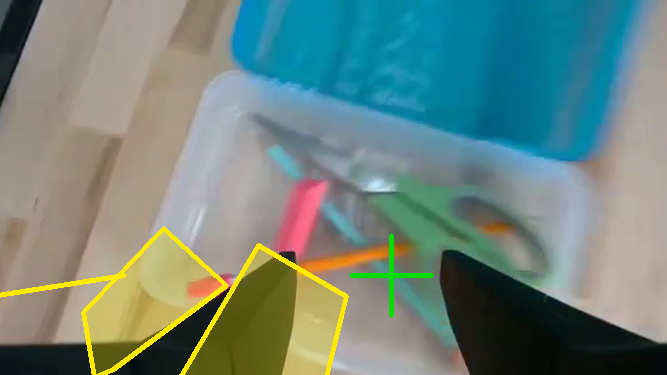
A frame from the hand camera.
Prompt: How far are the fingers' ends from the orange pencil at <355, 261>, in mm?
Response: around 107 millimetres

